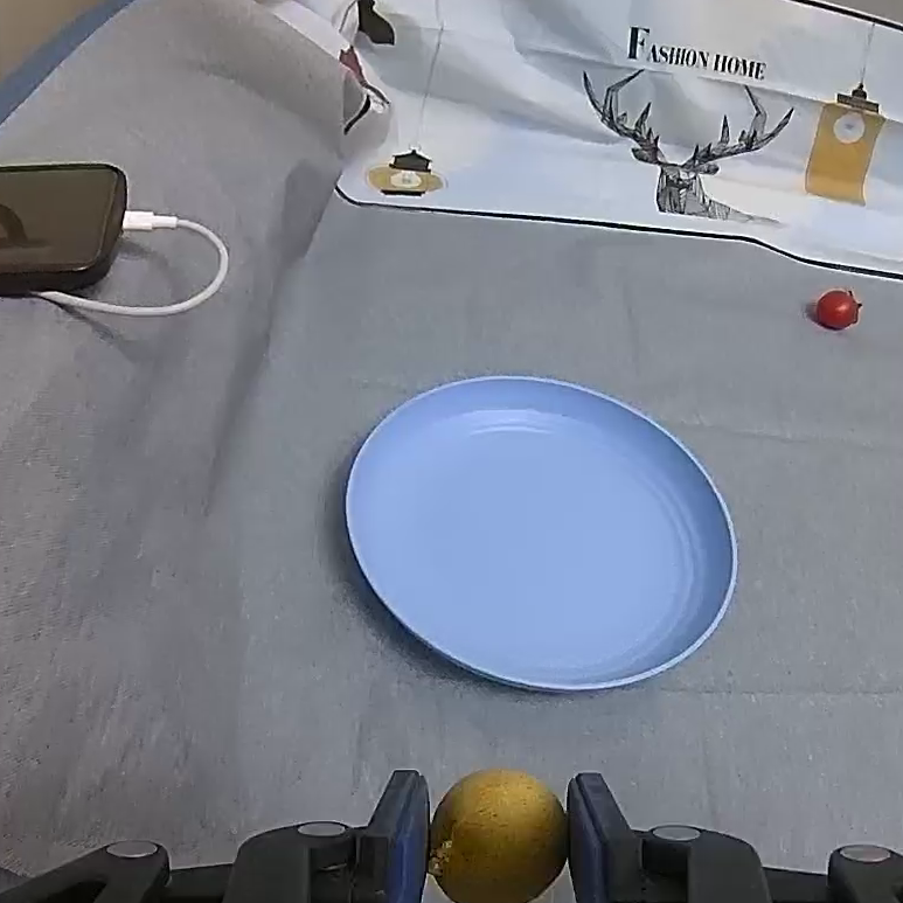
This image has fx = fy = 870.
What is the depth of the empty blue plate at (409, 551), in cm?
43.0
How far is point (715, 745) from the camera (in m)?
0.397
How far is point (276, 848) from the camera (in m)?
0.096
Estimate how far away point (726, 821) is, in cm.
37.7
